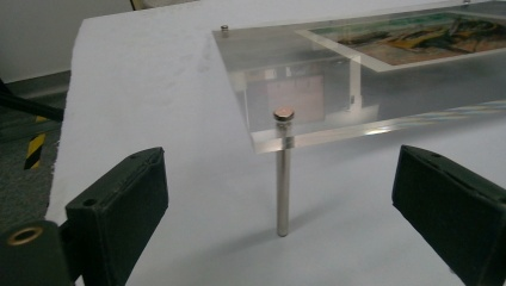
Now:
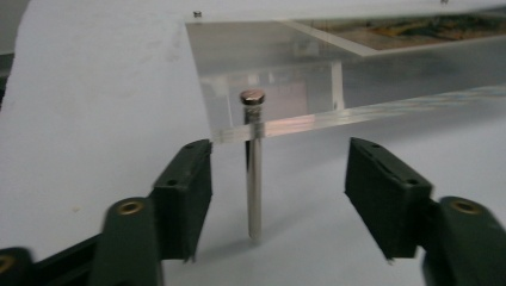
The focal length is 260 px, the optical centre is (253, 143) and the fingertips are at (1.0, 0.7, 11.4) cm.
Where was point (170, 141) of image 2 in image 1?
[204, 143]
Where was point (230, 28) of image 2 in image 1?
[255, 39]
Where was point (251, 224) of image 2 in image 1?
[279, 222]
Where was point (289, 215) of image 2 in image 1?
[314, 208]
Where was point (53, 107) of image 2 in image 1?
[104, 116]
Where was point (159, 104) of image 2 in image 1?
[194, 110]
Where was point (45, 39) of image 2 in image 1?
[95, 58]
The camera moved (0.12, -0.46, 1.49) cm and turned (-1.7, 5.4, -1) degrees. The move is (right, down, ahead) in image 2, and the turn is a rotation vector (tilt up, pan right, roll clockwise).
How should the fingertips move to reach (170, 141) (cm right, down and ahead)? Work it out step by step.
Same point in image 1: (204, 143)
Lens distortion: small
With the camera's turn undone = (204, 143) rotated by (1.7, -5.4, 1) degrees = (178, 134)
Parallax in x = 178 - 170 = 8 px, too small to triangulate
Estimated depth ≈ 16.7 cm
Right of the camera = (x - centre x) * depth / focal length = (170 - 253) * 16.7 / 260 = -5.3 cm
Down from the camera = (y - centre y) * depth / focal length = (141 - 143) * 16.7 / 260 = -0.1 cm
Offset = (right, down, depth) - fingertips = (-5.3, -0.1, 16.7) - (1.0, 0.7, 11.4) = (-6.3, -0.8, 5.3) cm
Would closing now pinch that exact spot? no
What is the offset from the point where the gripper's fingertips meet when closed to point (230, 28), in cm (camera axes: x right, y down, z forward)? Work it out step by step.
Same point in image 1: (255, 39)
Lens distortion: small
With the camera's turn undone = (255, 39) rotated by (1.7, -5.4, 1) degrees = (232, 29)
Parallax in x = 232 - 230 = 2 px, too small to triangulate
Estimated depth ≈ 26.8 cm
Right of the camera ≈ -2.3 cm
Down from the camera ≈ -12.0 cm
Offset = (right, down, depth) - fingertips = (-2.3, -12.0, 26.8) - (1.0, 0.7, 11.4) = (-3.3, -12.7, 15.4) cm
Would closing now pinch that exact spot? no
